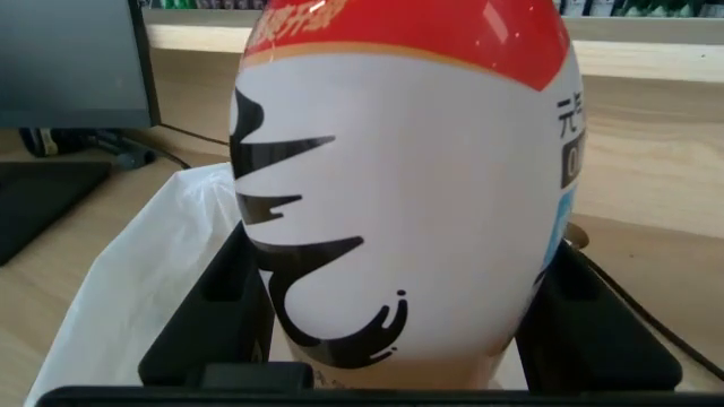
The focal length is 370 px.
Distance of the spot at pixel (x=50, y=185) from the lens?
36.7 cm.

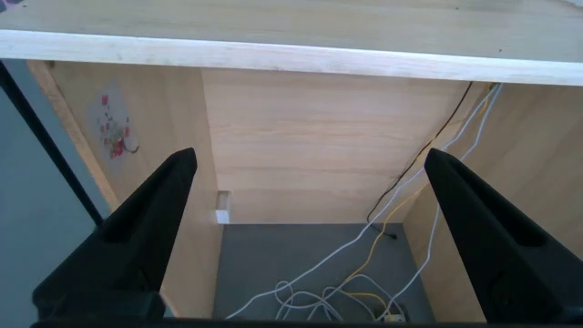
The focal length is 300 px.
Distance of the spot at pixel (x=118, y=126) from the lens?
37.7 cm.

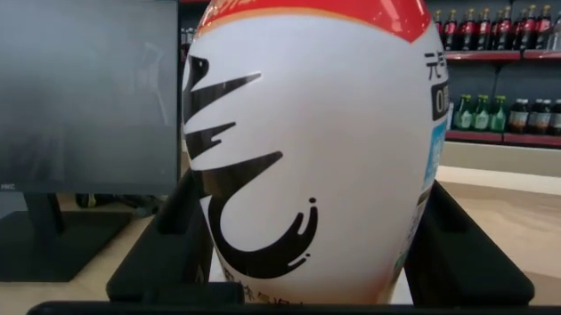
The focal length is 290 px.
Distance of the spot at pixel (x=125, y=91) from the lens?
38.6 cm.

